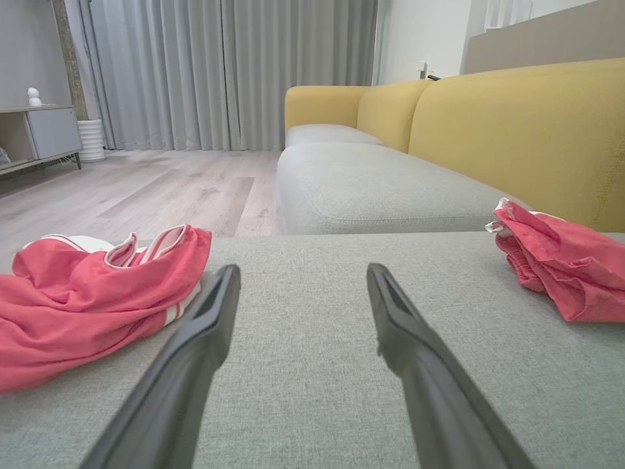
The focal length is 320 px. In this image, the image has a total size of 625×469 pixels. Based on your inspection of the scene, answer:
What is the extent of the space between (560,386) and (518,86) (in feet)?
3.252

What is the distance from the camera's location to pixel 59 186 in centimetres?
209.4

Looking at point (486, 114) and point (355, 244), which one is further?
point (486, 114)

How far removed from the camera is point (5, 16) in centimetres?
216.9

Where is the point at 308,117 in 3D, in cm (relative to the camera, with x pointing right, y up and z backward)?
(-3.9, 103.8, -287.2)

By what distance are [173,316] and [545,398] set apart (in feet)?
0.945

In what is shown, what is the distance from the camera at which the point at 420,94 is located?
1658mm

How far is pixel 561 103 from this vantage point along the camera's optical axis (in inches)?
30.53

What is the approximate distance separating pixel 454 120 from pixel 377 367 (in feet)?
4.142

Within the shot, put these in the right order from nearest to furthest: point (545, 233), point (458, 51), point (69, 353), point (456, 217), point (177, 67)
point (69, 353)
point (545, 233)
point (456, 217)
point (458, 51)
point (177, 67)

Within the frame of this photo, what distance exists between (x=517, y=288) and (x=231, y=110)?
3680mm

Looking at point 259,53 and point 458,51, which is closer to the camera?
point 458,51

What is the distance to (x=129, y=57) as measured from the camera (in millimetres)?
3247

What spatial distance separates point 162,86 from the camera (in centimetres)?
337.7

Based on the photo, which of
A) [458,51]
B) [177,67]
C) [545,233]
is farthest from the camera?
[177,67]

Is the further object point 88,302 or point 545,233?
point 545,233

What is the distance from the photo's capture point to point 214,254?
0.401 m

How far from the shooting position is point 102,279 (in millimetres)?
232

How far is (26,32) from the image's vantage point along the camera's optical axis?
2.379m

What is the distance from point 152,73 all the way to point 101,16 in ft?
2.219

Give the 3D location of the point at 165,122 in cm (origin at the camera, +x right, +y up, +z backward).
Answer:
(-162.7, 123.9, -350.0)

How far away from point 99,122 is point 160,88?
0.841 meters

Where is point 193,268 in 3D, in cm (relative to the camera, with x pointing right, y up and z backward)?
(-10.9, -3.1, -28.7)
